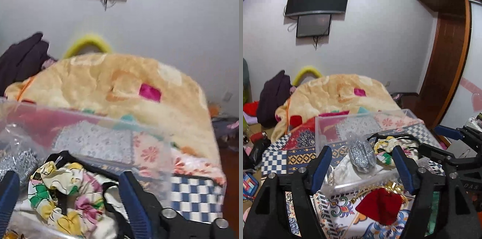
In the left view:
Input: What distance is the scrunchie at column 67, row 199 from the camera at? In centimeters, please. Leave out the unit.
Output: 18.2
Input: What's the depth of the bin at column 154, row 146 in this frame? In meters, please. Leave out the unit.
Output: 0.250
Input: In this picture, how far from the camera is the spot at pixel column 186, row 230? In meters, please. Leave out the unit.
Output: 0.068
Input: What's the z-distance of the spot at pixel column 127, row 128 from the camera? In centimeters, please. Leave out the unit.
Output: 24.3
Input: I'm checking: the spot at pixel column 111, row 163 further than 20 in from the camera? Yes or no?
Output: No.
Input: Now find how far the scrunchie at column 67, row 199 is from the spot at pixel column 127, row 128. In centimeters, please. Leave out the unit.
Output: 11.2
